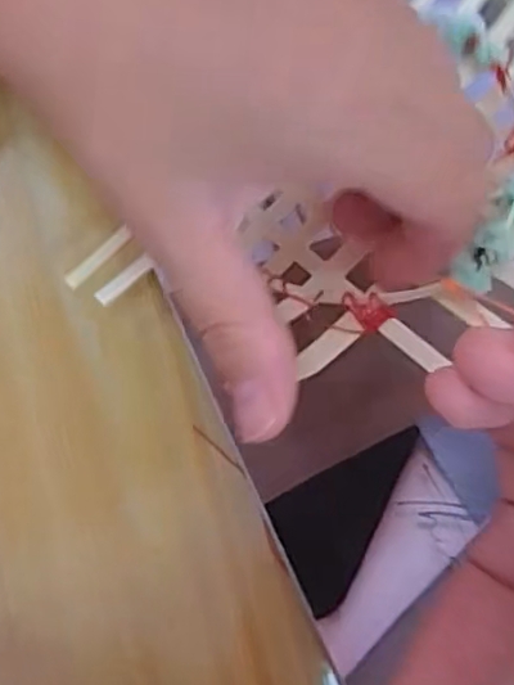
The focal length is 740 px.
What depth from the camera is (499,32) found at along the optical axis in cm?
22.6

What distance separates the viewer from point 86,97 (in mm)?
163

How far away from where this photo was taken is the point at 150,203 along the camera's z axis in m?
0.174

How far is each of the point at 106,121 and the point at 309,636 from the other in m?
0.174

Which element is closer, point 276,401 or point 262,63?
point 262,63

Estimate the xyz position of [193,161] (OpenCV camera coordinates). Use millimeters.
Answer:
(-15, -42, 165)

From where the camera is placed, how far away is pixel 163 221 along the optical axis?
0.574 feet

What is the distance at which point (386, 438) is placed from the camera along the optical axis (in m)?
0.270

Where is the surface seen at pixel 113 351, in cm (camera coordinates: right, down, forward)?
(-5.1, 0.1, 26.3)

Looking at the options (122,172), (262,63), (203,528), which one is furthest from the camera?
(203,528)

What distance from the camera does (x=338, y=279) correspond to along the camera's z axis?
0.732ft

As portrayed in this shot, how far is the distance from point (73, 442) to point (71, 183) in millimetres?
89

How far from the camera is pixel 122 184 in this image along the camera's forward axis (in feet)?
0.570

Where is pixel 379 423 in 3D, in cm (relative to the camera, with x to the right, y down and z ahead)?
(3.9, 2.3, 26.8)

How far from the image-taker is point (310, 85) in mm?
153

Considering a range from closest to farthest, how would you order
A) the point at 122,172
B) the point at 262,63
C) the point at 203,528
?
the point at 262,63 → the point at 122,172 → the point at 203,528

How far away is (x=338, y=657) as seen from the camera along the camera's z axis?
261 millimetres

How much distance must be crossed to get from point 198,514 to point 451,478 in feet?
0.275

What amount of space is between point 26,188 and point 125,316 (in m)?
0.058

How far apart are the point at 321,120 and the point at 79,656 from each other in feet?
0.620

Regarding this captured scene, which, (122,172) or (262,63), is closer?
(262,63)

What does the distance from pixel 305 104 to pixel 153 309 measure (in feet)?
0.408
